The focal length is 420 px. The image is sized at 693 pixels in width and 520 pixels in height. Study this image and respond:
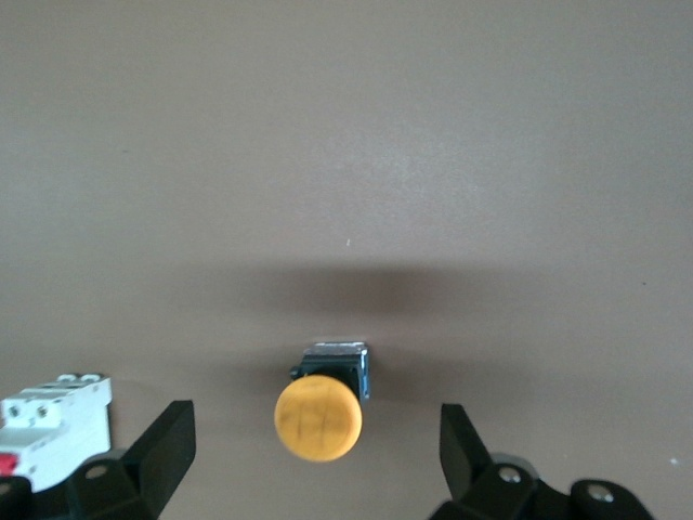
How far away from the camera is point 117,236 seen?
0.883 feet

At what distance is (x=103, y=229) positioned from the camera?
27.0 cm

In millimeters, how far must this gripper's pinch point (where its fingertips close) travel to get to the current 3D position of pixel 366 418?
107

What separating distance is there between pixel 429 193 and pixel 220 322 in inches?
6.00

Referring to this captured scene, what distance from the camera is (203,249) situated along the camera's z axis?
264mm

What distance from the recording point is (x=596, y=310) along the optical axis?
24.2 centimetres

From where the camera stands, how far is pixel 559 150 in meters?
0.237

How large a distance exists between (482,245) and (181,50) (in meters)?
0.218

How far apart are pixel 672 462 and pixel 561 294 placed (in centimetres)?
11.9

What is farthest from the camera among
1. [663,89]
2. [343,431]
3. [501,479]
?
[663,89]

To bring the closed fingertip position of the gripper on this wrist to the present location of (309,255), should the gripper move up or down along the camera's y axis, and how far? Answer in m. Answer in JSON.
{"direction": "up", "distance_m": 0.064}

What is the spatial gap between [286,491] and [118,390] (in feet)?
0.426

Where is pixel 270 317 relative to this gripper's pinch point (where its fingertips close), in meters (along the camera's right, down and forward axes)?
(-0.039, -0.025, 0.099)

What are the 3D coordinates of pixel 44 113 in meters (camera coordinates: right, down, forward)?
(-0.196, -0.096, 0.268)

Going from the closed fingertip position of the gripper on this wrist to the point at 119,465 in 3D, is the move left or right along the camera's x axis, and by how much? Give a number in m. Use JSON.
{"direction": "left", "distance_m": 0.050}

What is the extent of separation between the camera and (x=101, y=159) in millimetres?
266

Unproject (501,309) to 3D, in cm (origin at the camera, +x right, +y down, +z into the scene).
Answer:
(9.0, 2.8, 24.7)

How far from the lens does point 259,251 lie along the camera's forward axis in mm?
260

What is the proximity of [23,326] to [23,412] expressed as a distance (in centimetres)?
7.0

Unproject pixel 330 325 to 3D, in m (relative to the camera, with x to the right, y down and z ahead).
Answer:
(-0.011, 0.039, 0.259)

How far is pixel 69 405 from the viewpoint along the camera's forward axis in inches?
9.59

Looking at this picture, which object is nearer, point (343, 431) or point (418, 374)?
point (343, 431)

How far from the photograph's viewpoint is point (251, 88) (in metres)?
0.253

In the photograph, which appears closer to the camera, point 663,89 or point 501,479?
point 501,479

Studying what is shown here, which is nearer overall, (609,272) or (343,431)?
(343,431)

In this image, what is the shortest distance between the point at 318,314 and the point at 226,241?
0.074 meters

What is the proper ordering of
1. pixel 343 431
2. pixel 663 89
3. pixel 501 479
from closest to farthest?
pixel 501 479, pixel 343 431, pixel 663 89
